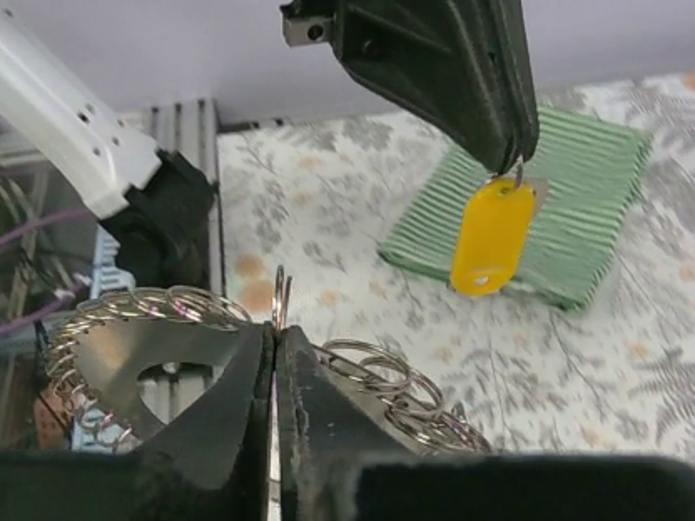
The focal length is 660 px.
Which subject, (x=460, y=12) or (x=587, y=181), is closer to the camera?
(x=460, y=12)

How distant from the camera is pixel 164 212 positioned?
0.502 metres

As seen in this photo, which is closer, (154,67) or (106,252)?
(106,252)

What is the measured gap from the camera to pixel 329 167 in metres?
0.733

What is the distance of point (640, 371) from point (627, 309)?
0.063 metres

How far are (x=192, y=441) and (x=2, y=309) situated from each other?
62.0cm

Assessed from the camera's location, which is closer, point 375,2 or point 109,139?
point 375,2

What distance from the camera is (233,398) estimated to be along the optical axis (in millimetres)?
98

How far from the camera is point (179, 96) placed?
808 mm

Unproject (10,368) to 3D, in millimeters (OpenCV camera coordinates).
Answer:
(-307, 99, 568)

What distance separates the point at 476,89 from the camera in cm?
18.6

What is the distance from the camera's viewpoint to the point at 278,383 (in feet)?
0.370

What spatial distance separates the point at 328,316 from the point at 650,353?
10.77 inches

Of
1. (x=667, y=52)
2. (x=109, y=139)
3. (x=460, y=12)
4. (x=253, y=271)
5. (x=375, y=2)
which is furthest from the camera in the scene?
(x=667, y=52)

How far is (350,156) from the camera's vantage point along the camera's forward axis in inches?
29.31

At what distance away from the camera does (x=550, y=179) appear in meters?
0.691

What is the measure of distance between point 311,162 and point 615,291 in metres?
0.337

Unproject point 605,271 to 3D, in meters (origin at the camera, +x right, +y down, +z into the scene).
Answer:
(0.232, 0.010, 0.618)

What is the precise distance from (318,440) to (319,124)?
2.377 ft

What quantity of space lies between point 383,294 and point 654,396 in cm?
23.6

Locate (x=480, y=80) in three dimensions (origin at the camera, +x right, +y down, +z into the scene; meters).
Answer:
(0.036, -0.050, 0.185)

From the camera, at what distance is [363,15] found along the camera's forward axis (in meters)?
0.220

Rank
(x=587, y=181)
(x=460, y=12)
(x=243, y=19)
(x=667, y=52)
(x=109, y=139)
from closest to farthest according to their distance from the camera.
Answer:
1. (x=460, y=12)
2. (x=109, y=139)
3. (x=587, y=181)
4. (x=243, y=19)
5. (x=667, y=52)
